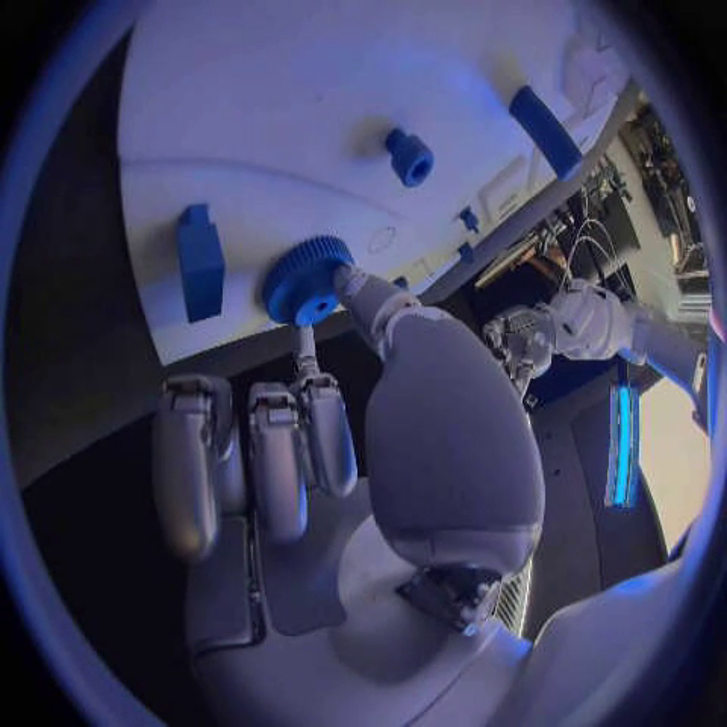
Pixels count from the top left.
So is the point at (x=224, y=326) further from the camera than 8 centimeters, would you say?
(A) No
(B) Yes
B
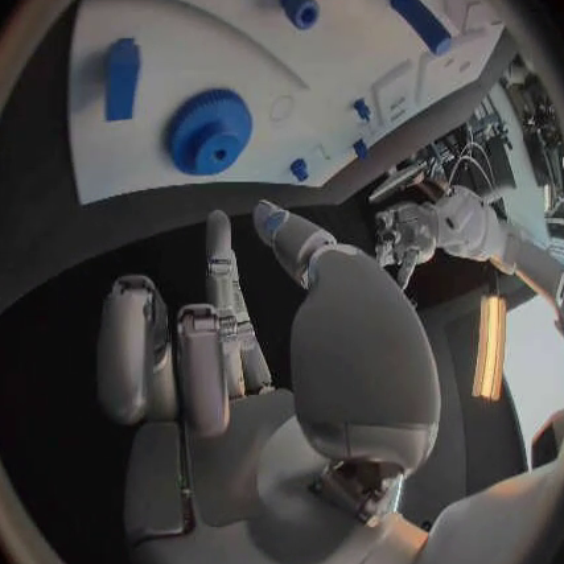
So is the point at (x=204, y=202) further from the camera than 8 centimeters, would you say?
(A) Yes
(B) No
A
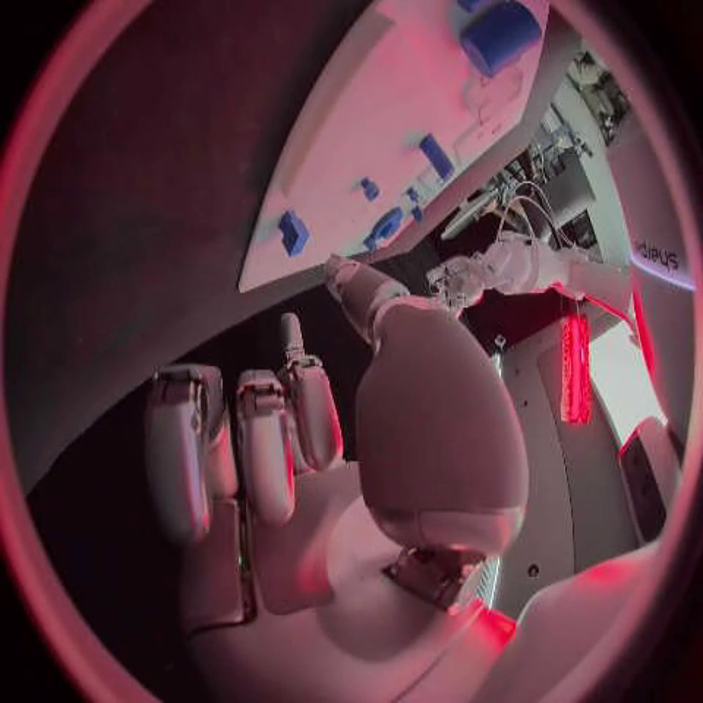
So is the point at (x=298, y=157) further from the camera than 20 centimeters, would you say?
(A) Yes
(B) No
B
